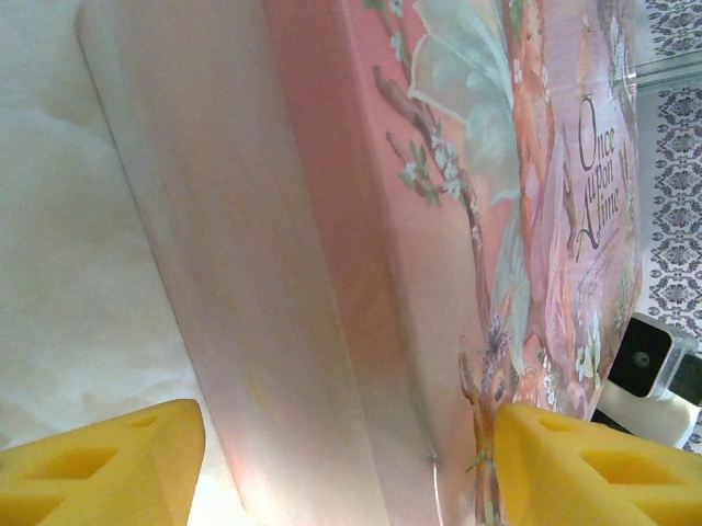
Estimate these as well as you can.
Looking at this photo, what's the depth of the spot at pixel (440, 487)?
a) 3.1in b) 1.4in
a
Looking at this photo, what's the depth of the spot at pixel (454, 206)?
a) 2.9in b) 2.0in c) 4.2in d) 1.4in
a
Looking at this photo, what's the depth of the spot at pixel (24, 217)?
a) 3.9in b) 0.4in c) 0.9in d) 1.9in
a
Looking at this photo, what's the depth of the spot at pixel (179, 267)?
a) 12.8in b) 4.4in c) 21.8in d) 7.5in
b
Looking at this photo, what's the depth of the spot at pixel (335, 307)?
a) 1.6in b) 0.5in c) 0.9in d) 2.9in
d
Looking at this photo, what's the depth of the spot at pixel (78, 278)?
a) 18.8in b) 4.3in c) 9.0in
b
